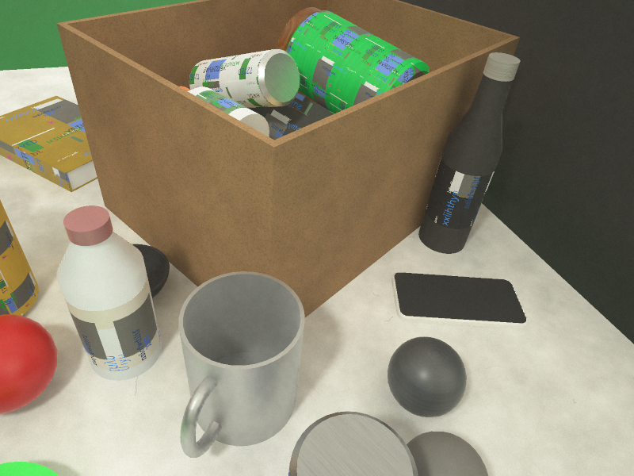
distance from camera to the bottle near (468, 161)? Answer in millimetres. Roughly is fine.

492 millimeters

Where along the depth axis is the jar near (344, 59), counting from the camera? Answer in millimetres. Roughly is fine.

457 millimeters

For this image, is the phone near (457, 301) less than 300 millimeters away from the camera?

no

